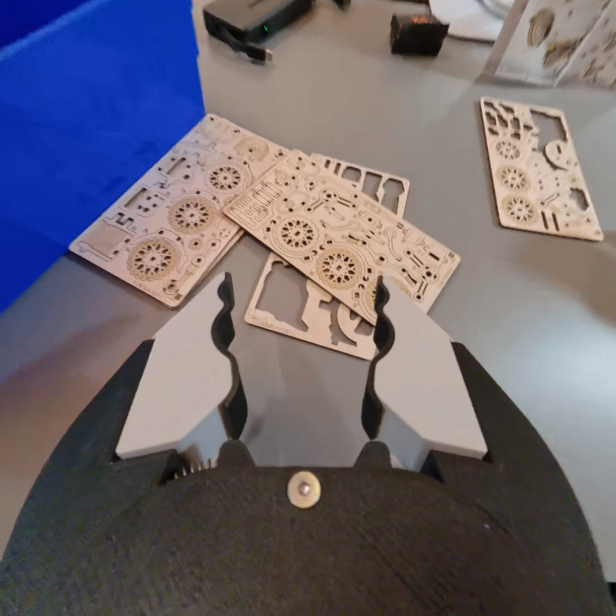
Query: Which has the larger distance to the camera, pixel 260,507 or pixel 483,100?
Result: Pixel 483,100
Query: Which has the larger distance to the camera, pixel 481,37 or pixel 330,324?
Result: Pixel 481,37
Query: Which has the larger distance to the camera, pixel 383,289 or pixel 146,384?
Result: Pixel 383,289
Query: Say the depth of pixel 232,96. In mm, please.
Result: 264 millimetres
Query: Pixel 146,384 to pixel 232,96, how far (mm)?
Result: 297 millimetres
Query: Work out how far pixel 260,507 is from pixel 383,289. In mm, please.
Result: 94 millimetres
